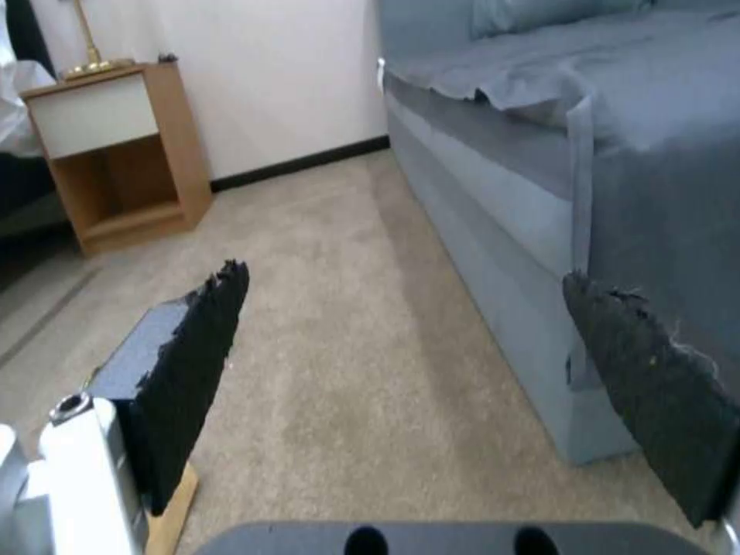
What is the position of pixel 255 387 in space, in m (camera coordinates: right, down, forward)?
(-0.200, 0.145, 0.661)

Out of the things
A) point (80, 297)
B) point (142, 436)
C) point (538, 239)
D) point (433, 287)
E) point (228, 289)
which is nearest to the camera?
point (142, 436)

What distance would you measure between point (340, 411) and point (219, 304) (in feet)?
1.64

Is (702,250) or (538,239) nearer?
(702,250)

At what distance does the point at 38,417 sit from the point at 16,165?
91.7cm

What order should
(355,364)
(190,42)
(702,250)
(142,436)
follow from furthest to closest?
(190,42), (355,364), (702,250), (142,436)

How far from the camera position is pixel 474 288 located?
2.322 ft

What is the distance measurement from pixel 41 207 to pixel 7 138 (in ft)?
2.08

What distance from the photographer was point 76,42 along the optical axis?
1.52m

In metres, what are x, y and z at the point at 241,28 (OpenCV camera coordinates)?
(-0.536, -0.784, 1.571)

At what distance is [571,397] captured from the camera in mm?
400

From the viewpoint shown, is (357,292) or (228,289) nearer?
(228,289)

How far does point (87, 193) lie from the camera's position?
55.49 inches

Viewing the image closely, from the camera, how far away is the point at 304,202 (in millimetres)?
1406

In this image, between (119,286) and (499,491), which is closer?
(499,491)

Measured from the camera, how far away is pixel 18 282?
132.2cm

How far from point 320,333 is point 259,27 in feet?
4.11

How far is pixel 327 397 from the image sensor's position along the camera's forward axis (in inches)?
23.96

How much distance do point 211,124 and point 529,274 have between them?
158.9 cm

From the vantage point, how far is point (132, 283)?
1.12 meters

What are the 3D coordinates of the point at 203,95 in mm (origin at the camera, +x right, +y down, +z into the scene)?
(-718, -592, 1626)

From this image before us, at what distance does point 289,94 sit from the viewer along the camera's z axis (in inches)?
65.39

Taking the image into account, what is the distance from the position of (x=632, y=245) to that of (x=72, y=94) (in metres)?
1.54
